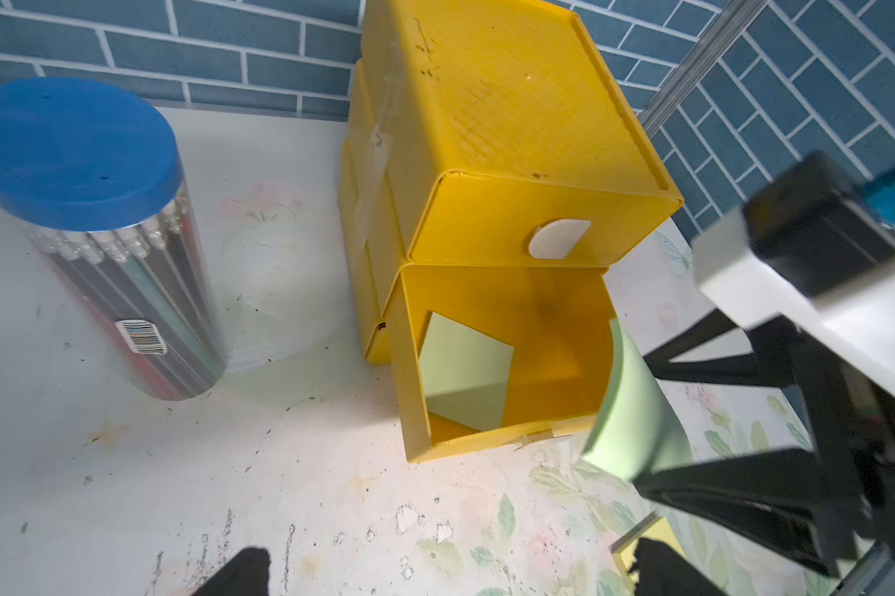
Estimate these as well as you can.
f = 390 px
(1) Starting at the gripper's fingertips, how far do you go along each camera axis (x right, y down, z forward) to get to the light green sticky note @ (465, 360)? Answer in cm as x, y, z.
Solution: (1.1, -2.7, 21.1)
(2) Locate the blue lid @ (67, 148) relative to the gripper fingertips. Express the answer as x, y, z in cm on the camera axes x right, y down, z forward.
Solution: (-15.1, -11.7, 5.7)
